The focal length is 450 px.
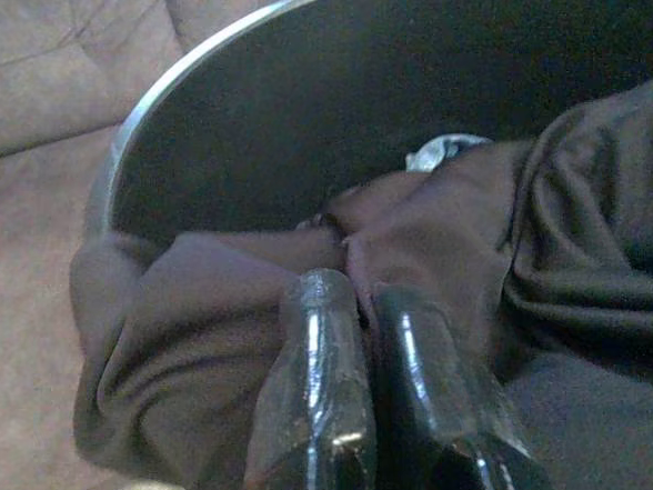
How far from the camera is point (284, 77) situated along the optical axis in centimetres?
22.3

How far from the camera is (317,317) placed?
6.8 centimetres

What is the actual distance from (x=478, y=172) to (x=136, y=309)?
0.403ft

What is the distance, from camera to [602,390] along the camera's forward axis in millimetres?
95

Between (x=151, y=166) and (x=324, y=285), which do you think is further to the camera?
(x=151, y=166)

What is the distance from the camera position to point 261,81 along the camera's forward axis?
216mm

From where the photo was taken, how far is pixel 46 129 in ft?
2.342

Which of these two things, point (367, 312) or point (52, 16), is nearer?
point (367, 312)

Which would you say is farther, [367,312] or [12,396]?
[12,396]

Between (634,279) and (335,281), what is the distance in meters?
0.094

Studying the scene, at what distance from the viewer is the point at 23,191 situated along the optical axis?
63.2cm

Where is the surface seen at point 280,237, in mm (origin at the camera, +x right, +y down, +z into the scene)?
(-15, -2, 141)

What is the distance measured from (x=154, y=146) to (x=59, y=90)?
665 mm

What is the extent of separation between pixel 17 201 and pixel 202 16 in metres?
0.411

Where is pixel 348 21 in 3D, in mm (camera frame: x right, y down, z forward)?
(11, -110, 221)

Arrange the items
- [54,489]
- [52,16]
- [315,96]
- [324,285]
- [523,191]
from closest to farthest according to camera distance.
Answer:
[324,285] < [523,191] < [315,96] < [54,489] < [52,16]

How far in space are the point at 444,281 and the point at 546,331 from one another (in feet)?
0.110

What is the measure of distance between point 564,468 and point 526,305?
0.064m

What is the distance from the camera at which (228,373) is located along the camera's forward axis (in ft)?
0.315

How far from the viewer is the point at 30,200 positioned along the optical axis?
61.5cm

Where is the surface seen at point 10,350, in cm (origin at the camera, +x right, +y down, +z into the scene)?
(-34.9, 11.7, 48.6)

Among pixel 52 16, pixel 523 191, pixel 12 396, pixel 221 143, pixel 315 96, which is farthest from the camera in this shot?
pixel 52 16

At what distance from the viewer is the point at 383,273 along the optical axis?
0.398 feet
